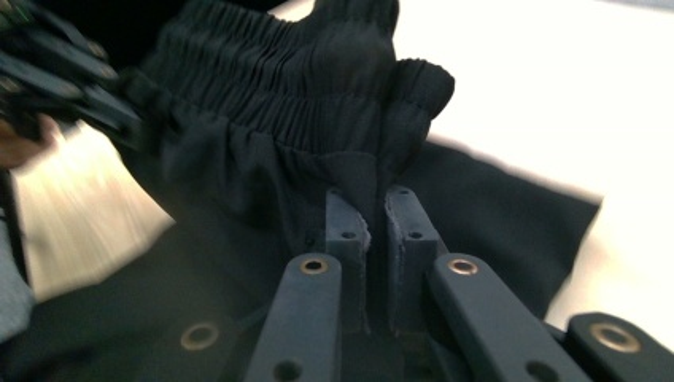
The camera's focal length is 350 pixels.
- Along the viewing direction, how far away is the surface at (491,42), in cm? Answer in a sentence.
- The surface at (491,42) lies at roughly 38.7 cm from the camera.
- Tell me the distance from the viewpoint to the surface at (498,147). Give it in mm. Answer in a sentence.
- Looking through the camera, the surface at (498,147) is about 281 mm away.
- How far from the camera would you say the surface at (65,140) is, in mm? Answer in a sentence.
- In this image, the depth of the surface at (65,140) is roughly 421 mm.
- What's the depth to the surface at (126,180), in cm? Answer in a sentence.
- Measured from the camera, the surface at (126,180) is 35.0 cm away.
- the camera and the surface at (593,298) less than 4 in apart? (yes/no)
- no
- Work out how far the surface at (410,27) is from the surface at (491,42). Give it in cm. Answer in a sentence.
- The estimated distance from the surface at (491,42) to the surface at (410,27) is 10.7 cm.
